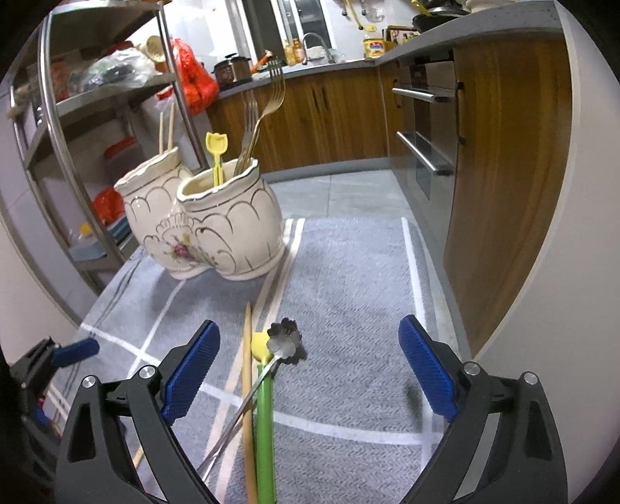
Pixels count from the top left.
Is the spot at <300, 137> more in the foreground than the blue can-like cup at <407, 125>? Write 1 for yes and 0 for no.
Not found

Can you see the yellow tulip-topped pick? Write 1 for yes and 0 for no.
1

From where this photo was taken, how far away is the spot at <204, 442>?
11.2 centimetres

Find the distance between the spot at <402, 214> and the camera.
113.1 centimetres

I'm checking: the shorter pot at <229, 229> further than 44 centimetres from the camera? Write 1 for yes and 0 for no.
0

